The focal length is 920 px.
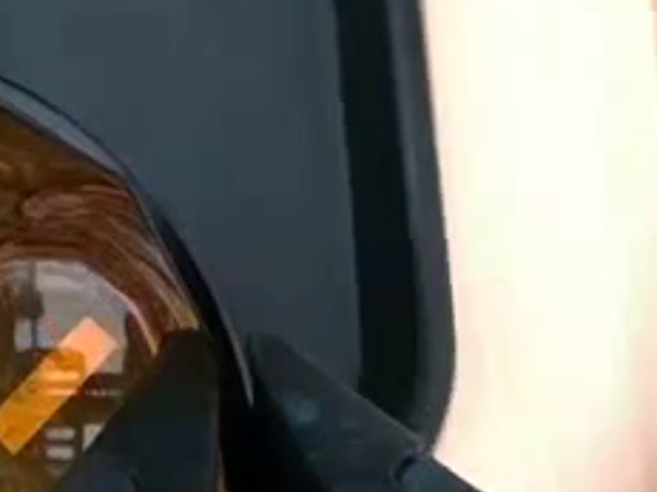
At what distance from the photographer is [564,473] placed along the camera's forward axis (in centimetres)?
29.2

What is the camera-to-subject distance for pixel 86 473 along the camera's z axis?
69mm

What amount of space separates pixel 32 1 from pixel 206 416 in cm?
23.0

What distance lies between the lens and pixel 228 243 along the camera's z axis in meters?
0.281

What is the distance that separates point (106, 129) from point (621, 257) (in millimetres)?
159

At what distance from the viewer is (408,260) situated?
0.272m

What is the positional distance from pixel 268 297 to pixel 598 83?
11.8 cm

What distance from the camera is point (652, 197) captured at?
11.64 inches

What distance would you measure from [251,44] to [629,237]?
0.127 m

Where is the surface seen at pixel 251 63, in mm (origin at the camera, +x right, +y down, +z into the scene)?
(-24, -56, 283)

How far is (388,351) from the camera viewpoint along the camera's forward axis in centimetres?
27.6

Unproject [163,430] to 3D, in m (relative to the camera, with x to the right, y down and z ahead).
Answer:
(-0.014, 0.016, 0.078)

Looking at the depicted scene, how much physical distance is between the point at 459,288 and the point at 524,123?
0.054m

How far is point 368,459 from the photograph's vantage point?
77 millimetres

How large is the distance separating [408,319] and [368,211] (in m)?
0.034

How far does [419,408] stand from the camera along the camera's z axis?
0.268 metres

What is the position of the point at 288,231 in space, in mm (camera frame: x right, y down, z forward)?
(-13, -4, 283)

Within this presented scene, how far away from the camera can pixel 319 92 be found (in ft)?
0.935
